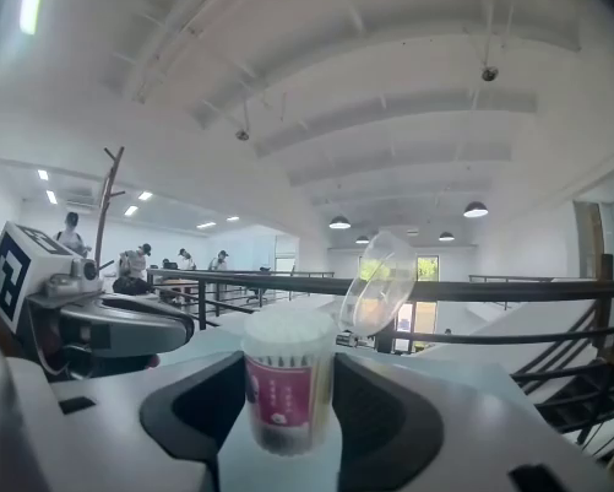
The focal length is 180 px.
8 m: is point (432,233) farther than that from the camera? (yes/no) No.
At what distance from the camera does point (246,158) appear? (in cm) That's 396.4 cm.
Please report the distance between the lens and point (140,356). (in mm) Around 94 mm.
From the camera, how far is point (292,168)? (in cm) Close to 477.8 cm.
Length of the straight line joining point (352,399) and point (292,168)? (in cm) That's roughly 518.4 cm.
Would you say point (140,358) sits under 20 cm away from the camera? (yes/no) Yes.
